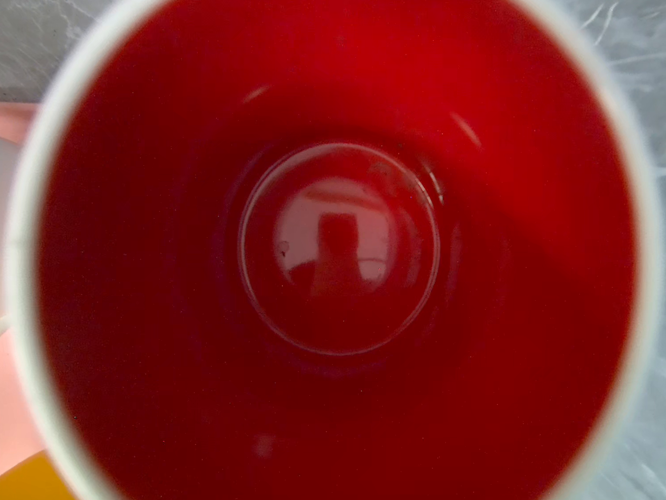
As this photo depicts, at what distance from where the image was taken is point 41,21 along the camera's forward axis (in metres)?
0.156

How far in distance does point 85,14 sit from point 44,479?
21.3cm

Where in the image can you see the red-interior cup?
[336, 251]

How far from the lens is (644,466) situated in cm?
11.2

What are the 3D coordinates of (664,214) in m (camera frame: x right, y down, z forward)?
(0.117, -0.012, 0.100)

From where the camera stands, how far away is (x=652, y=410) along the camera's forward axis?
4.29 inches

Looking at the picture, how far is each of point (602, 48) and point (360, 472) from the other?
0.145 m

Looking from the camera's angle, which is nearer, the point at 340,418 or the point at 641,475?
the point at 340,418

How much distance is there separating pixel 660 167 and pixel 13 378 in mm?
336

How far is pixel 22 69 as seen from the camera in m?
0.163

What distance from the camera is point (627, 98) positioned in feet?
0.320

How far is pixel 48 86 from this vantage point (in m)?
0.160

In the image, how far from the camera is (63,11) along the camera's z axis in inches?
5.98

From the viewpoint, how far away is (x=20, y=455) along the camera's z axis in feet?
0.654

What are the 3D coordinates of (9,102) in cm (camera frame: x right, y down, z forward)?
(-17.4, -7.5, 16.8)

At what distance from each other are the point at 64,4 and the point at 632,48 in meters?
0.247
